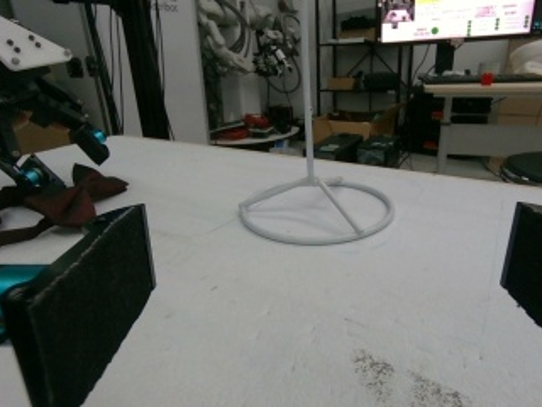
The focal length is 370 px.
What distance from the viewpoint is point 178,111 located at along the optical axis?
2665mm

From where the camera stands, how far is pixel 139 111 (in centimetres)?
154.3

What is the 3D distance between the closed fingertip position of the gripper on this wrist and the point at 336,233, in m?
0.18

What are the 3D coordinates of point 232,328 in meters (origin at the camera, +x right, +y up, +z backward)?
(-0.020, -0.066, -0.196)

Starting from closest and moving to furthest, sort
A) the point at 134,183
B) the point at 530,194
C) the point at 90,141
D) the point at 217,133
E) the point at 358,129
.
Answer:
1. the point at 530,194
2. the point at 90,141
3. the point at 134,183
4. the point at 358,129
5. the point at 217,133

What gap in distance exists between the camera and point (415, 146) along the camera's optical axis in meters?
2.81

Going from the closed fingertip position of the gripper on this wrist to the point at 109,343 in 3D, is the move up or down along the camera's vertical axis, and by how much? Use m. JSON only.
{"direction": "down", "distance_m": 0.020}

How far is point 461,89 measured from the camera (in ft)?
4.10

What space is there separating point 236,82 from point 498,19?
237.1 cm

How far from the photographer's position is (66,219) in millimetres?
314

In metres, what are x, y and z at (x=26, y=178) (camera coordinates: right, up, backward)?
(-0.221, 0.022, -0.341)

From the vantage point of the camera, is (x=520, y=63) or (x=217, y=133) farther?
(x=217, y=133)

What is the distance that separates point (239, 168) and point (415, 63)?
2.94m

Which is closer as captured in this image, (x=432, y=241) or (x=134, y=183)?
(x=432, y=241)

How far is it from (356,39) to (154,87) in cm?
210.7

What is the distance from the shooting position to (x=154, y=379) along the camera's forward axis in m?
0.17

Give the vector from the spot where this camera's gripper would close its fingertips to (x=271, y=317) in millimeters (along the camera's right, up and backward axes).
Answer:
(-14, -54, -89)

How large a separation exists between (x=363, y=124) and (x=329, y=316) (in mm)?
2557

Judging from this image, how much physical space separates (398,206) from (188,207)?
0.646ft

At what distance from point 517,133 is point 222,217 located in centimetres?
165.9

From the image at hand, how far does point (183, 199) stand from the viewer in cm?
37.8

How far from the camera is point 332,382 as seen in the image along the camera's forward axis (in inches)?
6.26

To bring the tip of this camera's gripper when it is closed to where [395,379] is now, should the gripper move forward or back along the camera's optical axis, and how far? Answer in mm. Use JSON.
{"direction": "forward", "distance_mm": 46}

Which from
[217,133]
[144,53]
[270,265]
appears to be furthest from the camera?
[217,133]

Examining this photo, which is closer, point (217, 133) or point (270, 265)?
point (270, 265)

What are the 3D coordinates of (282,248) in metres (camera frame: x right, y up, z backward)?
(0.008, -0.033, -0.271)

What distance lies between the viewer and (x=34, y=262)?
0.28 m
